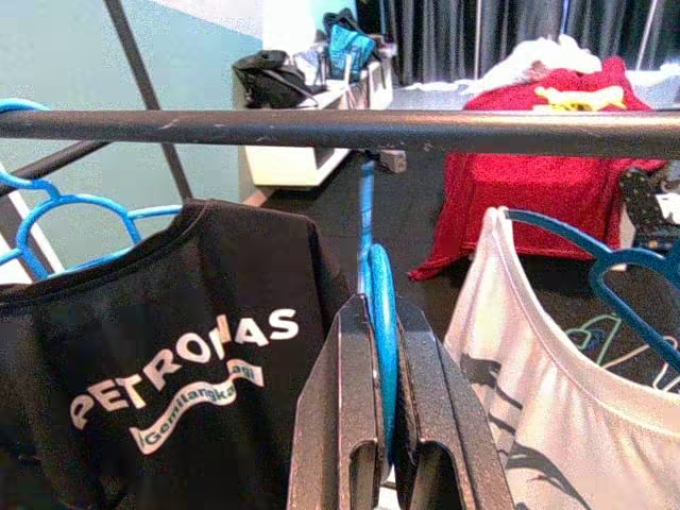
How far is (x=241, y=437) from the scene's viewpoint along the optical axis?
411 mm

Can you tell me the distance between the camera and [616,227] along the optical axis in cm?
112.0

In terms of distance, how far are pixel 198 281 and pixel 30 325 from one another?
115 millimetres

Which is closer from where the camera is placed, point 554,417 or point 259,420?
point 554,417

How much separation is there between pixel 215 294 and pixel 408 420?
0.963 feet

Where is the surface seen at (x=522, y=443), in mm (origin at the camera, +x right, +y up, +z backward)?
(119, -128, -276)

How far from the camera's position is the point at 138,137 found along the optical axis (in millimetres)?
196

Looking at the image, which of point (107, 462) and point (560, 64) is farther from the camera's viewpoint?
point (560, 64)

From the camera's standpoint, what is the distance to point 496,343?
299mm

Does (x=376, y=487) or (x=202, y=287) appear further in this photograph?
(x=202, y=287)

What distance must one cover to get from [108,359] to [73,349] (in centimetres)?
2.7

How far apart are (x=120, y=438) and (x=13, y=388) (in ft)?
0.330

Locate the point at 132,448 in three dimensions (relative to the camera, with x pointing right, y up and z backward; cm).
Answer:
(-18.5, -17.9, -37.8)

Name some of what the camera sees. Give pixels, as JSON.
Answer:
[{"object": "blue hanger", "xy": [375, 287]}]

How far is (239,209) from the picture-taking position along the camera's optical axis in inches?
12.96

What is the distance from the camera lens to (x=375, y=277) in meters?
0.093

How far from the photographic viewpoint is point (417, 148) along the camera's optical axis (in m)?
0.161

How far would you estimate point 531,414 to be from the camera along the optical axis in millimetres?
269
